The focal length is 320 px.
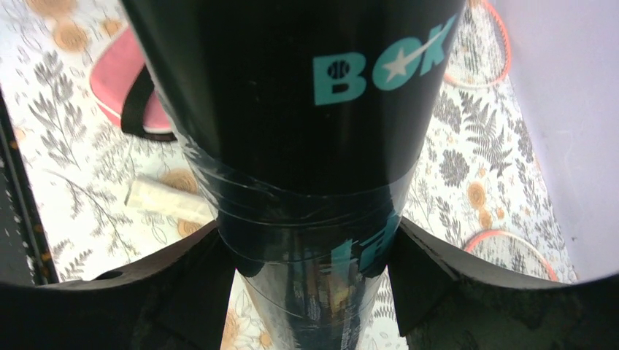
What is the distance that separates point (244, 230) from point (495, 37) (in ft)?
2.157

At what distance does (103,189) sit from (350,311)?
27.3 centimetres

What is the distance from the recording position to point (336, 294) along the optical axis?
105mm

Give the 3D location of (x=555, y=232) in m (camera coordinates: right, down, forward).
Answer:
(0.435, 0.097, 0.558)

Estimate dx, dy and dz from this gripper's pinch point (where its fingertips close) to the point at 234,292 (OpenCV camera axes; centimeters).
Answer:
(-8.0, 10.0, 17.6)

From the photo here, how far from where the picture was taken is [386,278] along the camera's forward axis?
403 mm

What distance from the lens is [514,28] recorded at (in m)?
0.563

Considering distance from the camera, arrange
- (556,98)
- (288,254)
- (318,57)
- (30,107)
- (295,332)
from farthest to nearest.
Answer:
(556,98)
(30,107)
(295,332)
(288,254)
(318,57)

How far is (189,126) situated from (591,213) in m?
0.698

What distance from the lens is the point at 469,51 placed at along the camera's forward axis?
21.04 inches

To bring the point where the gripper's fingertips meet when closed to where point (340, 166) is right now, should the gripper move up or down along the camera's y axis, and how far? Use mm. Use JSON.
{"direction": "up", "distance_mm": 21}

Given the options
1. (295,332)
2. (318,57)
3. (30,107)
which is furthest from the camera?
(30,107)

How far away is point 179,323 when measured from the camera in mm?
80

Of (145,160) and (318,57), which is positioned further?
(145,160)

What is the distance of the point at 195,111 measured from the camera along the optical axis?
0.197 ft

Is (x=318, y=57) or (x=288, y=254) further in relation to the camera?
(x=288, y=254)

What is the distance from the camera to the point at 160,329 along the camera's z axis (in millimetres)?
70

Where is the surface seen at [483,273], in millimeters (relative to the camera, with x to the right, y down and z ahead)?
(41, 23, 75)

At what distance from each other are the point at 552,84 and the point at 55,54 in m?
0.698

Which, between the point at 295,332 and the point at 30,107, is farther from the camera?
the point at 30,107

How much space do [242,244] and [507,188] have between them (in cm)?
55.3

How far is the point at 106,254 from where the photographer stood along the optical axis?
28.6 cm

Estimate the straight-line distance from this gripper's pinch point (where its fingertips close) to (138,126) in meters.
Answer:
0.217

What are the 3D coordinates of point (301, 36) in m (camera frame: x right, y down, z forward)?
(-0.002, -0.021, 0.046)

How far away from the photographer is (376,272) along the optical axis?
110 mm

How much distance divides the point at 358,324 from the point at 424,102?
11.0 centimetres

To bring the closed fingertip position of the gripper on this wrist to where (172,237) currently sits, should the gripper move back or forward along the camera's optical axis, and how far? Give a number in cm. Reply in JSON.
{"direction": "forward", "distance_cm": 16.1}
